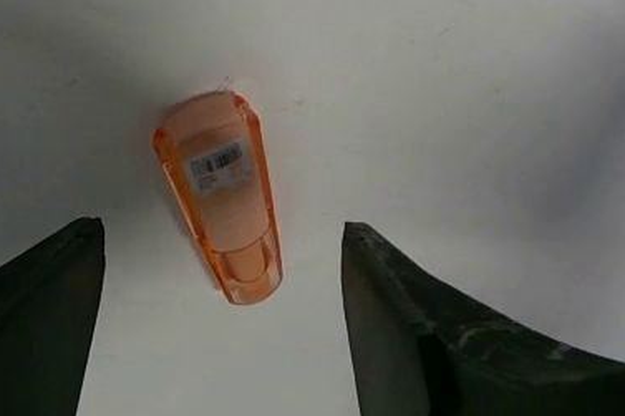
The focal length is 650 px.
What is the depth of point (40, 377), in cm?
10.6
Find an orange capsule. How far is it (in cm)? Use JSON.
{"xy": [209, 140], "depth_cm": 16.1}
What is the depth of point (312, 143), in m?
0.19
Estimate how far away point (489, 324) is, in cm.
8.6
